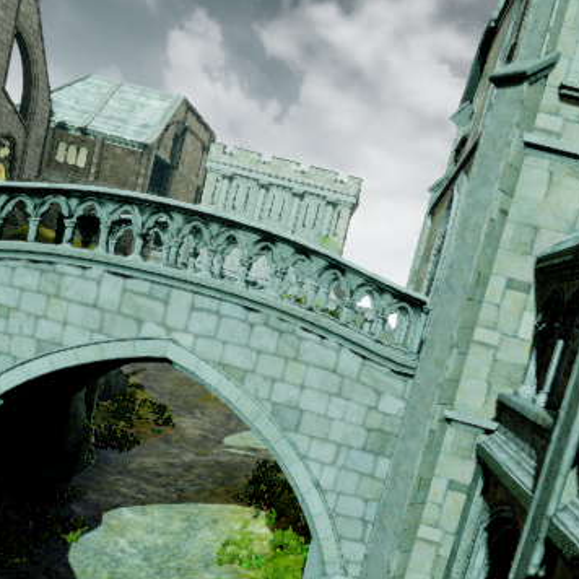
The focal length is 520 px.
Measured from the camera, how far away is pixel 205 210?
9.82 m

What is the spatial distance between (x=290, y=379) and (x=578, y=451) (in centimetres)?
517

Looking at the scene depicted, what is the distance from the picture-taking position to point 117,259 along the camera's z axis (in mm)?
9755

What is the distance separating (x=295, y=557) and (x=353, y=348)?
633 centimetres

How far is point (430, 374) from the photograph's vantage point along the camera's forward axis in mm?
8535

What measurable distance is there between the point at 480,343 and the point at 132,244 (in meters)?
40.9

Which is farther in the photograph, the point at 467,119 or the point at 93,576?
the point at 467,119

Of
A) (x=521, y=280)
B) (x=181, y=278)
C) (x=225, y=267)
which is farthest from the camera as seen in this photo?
(x=225, y=267)

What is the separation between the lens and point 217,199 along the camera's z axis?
49.5 m

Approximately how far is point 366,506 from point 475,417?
8.53 feet

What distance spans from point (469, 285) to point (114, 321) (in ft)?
20.9

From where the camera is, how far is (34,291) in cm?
1013

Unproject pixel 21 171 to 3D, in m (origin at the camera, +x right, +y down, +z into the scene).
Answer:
(-18.62, -7.91, 39.57)

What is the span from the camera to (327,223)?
157 feet

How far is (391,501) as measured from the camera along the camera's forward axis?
28.1 feet

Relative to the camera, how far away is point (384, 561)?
27.4ft

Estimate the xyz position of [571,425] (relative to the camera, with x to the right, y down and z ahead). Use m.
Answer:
(3.10, 1.49, 5.34)

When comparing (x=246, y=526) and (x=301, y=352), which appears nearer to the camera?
(x=301, y=352)

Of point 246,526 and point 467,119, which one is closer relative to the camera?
point 246,526

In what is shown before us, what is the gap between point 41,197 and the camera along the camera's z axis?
1041 centimetres

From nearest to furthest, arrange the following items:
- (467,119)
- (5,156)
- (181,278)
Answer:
(181,278), (467,119), (5,156)

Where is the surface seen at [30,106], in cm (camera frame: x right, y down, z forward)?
(-1769, -1221, 3940)

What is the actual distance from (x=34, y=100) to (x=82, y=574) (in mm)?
36627
